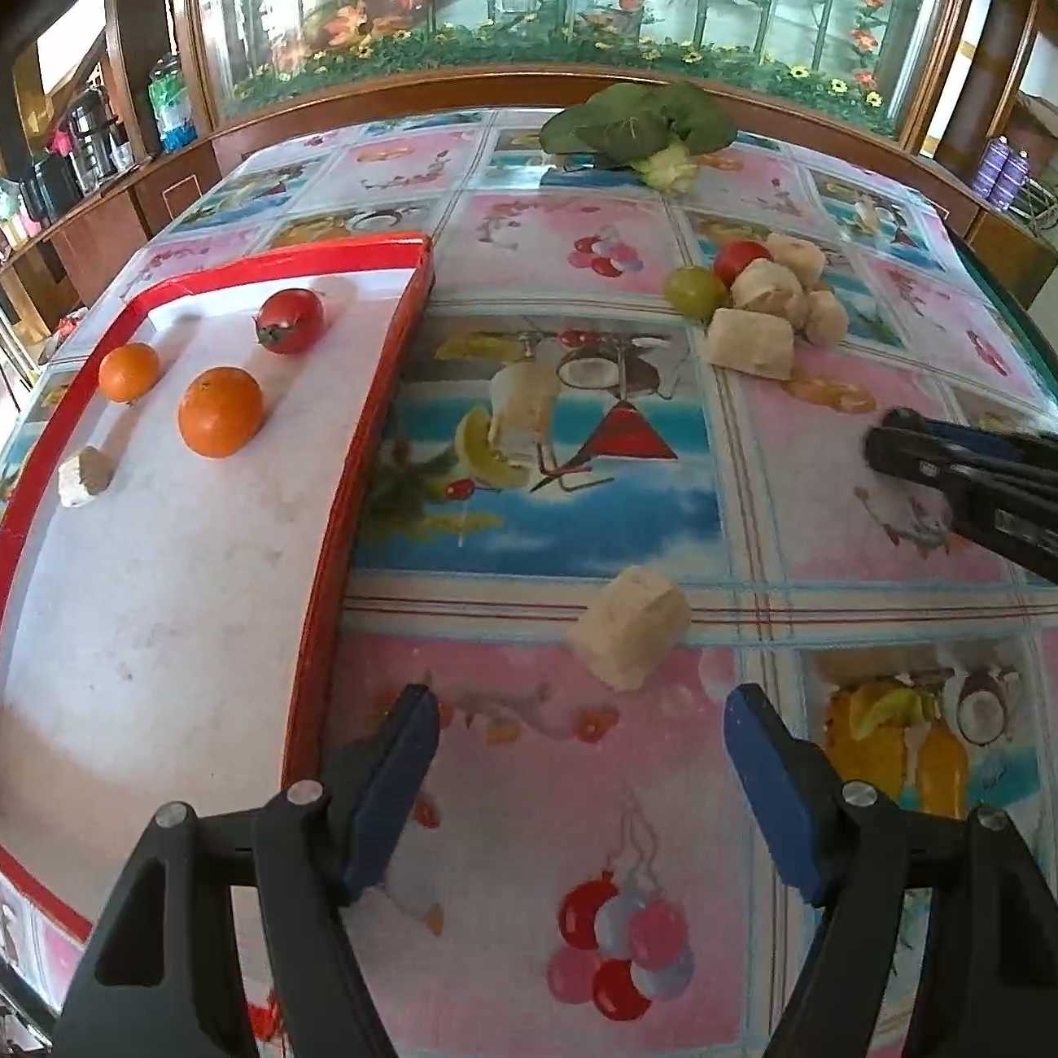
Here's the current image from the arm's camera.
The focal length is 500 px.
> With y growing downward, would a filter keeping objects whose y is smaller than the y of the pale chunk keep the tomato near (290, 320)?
Yes
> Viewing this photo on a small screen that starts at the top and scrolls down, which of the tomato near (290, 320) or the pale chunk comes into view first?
The tomato
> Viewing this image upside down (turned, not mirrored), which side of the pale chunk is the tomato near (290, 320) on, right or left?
Right
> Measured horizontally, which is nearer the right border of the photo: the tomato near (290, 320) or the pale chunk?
The pale chunk
